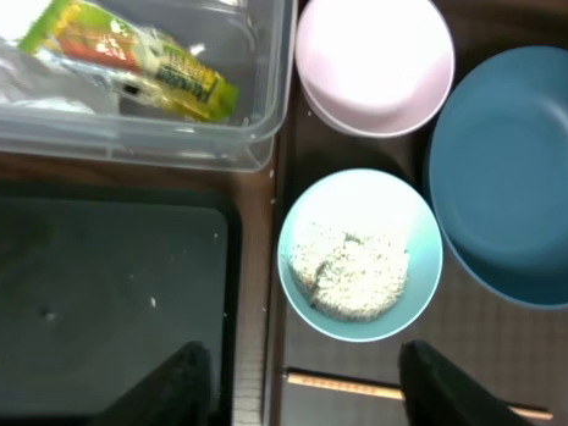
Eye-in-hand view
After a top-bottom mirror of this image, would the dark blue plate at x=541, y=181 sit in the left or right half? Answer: right
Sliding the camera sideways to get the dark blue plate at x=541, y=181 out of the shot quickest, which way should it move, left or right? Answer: left
